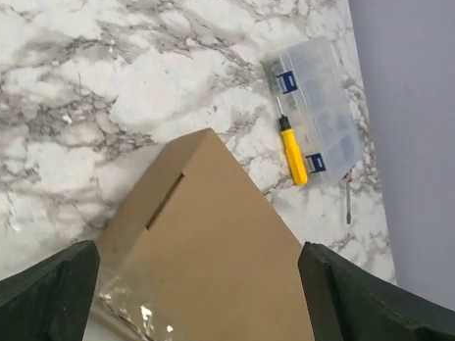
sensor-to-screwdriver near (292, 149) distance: 0.538 meters
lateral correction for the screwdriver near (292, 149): right by 0.114 meters
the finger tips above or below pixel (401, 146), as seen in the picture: below
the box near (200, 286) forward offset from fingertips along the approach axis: 0.070 meters
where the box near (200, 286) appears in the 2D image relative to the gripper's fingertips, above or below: below
